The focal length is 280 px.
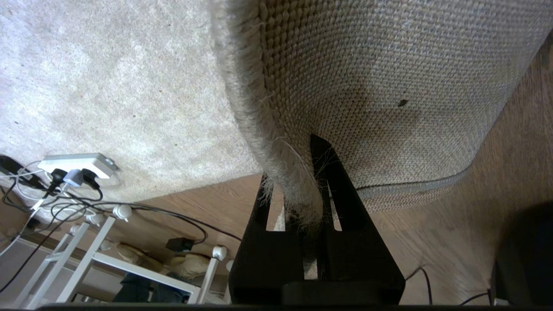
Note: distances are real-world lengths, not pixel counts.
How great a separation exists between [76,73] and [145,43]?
0.159 m

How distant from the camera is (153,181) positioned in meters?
0.683

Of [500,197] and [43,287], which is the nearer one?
[500,197]

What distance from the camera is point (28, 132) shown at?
617 millimetres

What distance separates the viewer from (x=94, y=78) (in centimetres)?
41.9

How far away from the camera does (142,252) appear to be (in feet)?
4.887

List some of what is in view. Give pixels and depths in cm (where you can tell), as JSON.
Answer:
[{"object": "white power strip", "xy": [75, 166], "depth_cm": 63.8}, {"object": "white rack", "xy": [127, 266]}]

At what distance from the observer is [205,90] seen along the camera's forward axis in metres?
0.386

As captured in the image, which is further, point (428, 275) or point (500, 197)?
point (428, 275)

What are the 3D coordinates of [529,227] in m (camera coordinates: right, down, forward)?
(0.399, 0.107, 0.444)

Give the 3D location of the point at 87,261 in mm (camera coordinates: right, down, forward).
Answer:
(-544, 290, 798)

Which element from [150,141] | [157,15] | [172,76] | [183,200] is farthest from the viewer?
[183,200]

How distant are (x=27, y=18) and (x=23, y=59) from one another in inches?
3.82

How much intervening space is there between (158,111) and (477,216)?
0.590 metres

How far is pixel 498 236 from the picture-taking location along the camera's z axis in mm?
548

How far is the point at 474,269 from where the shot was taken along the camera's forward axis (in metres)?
0.700

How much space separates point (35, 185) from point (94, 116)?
1.825 feet

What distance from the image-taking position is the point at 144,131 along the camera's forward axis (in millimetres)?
509
